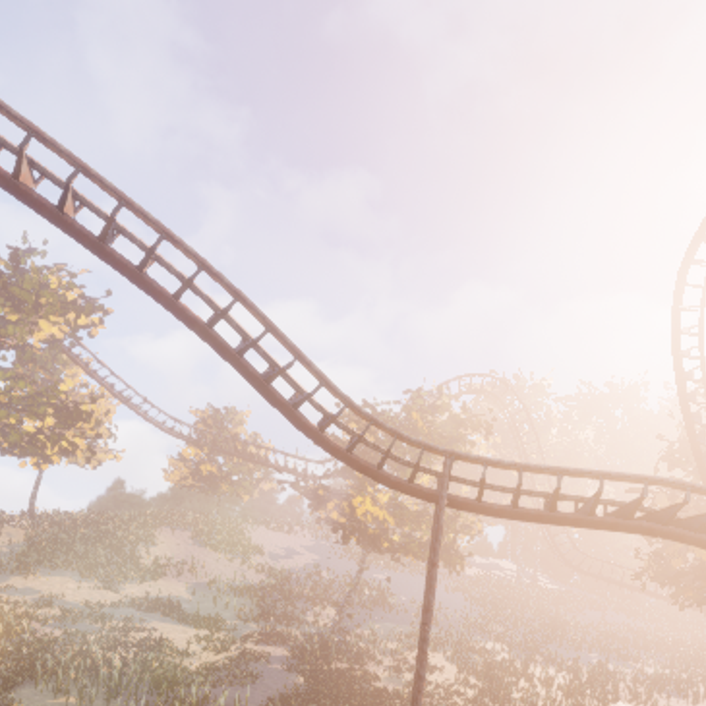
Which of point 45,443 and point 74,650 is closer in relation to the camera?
point 74,650

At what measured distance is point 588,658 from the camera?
3994cm

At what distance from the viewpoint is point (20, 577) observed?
38038 millimetres

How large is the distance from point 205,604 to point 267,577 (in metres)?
9.26

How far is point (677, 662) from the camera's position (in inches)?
1598

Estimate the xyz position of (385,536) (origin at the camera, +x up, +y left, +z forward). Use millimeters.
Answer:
(-9948, -1806, 31638)

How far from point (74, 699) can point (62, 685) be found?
1.07 meters

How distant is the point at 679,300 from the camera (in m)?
23.2

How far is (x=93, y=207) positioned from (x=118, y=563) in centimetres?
3517

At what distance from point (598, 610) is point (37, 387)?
200 ft

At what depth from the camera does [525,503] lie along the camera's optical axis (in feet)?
233

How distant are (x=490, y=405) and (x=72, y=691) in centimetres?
6356

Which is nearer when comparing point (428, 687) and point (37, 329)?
point (428, 687)

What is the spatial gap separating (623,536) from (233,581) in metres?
38.9

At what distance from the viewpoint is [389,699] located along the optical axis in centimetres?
2561

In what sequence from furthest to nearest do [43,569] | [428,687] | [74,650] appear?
[43,569]
[428,687]
[74,650]

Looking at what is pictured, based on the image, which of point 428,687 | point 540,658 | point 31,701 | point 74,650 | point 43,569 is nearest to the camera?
point 31,701

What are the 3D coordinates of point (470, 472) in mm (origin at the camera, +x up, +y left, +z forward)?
(-14083, -13571, 68199)

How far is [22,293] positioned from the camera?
3849cm

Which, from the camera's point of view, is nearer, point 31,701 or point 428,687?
point 31,701

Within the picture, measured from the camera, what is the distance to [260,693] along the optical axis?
79.4 feet

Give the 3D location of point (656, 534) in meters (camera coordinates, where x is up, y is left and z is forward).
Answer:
(-4.47, -7.40, 13.98)

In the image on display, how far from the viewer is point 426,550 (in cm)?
3335
